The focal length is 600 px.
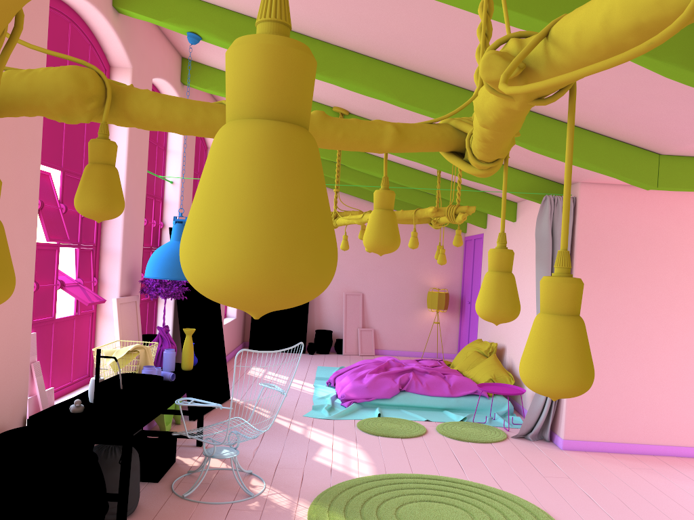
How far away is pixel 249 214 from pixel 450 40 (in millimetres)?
4040

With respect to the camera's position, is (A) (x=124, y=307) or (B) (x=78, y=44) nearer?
(B) (x=78, y=44)

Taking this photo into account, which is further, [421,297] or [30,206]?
[421,297]

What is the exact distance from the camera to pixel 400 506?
4.66 meters

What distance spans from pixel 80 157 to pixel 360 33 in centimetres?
246

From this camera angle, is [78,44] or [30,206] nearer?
[30,206]

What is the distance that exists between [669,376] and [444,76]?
4287 millimetres

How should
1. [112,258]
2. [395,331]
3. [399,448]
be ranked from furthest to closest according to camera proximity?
[395,331] → [399,448] → [112,258]

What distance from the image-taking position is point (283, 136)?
36cm

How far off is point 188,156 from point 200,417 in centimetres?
322

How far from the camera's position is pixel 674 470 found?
6091mm

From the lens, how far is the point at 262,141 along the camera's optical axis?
36 centimetres

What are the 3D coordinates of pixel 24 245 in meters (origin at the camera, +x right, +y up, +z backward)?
(-1.99, 0.13, -3.70)

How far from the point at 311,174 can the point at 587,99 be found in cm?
439

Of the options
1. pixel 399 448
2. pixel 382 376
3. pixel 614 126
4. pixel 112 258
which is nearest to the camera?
pixel 614 126

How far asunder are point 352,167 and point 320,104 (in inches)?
82.8

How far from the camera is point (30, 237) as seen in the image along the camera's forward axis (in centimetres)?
376

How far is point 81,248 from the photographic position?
16.5 ft

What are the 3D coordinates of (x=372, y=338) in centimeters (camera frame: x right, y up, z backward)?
(53, -148, -1247)

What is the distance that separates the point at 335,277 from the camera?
12566mm

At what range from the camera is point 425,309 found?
1258 cm

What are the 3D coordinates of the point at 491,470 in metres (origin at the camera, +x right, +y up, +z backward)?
(1.38, -1.95, -5.76)

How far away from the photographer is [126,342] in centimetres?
536
